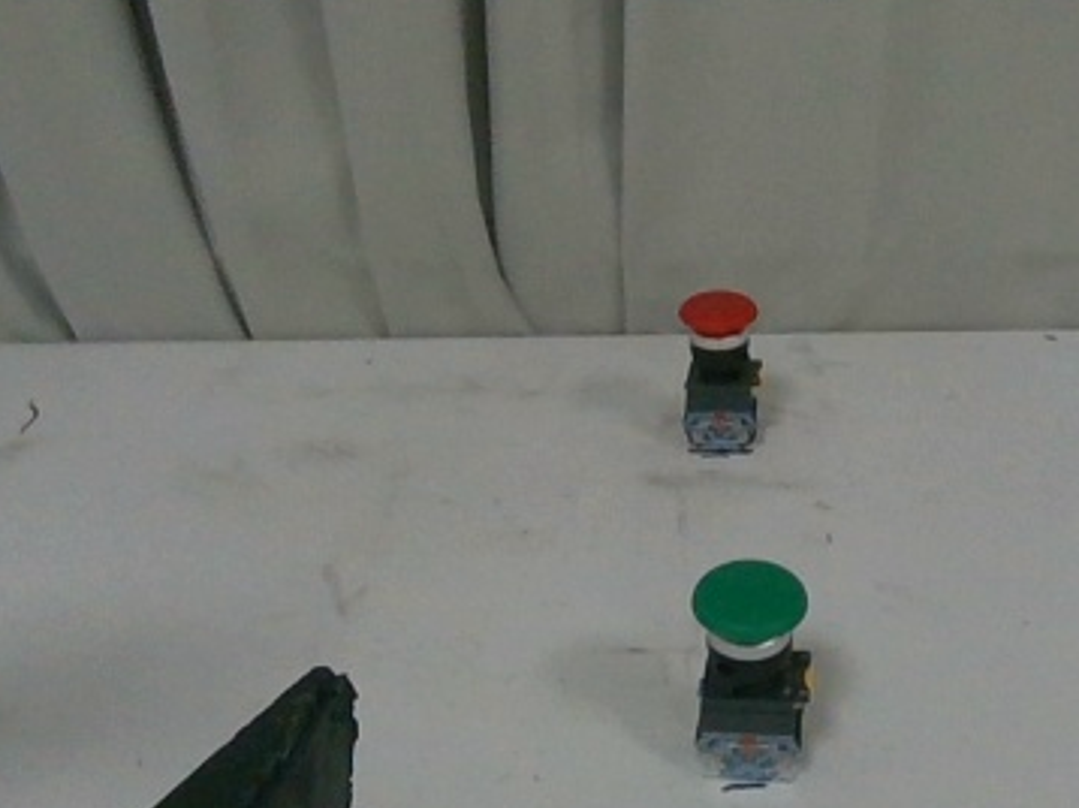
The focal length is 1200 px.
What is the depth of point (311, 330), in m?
0.72
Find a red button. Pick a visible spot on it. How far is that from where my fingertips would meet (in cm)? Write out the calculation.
Where the fingertips would meet: pixel (791, 673), depth ≈ 10.0 cm
Red button: pixel (712, 315), depth ≈ 58.1 cm
Ahead = object depth - fingertip depth = 58.1 - 10.0 = 48.1 cm
Right of the fingertips ≈ -0.1 cm
Down from the fingertips ≈ -6.5 cm
Distance = √(ahead² + right² + down²) = √(48.1² + (-0.1)² + (-6.5)²) = 48.5 cm
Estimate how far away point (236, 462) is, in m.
0.61
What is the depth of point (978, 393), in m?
0.65
